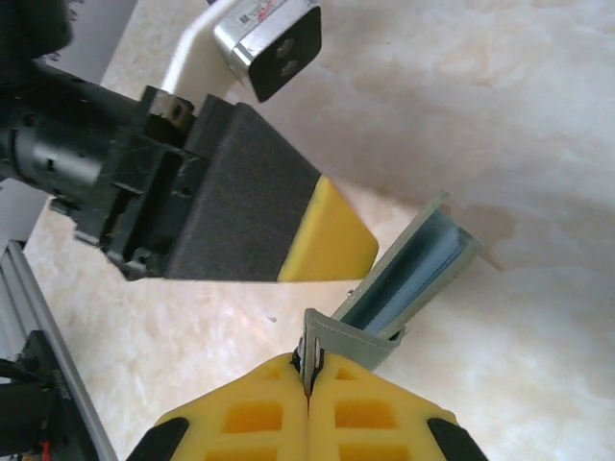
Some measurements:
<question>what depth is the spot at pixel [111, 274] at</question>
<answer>Approx. 37 cm.</answer>
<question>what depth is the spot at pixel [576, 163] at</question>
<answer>Approx. 16 cm.</answer>
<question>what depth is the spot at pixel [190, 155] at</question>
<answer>Approx. 12 cm.</answer>
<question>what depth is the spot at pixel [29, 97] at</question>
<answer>Approx. 15 cm.</answer>
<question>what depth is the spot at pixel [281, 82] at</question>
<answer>Approx. 18 cm.</answer>
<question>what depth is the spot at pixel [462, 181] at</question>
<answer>Approx. 19 cm.</answer>
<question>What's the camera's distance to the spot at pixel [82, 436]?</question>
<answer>Approx. 32 cm.</answer>
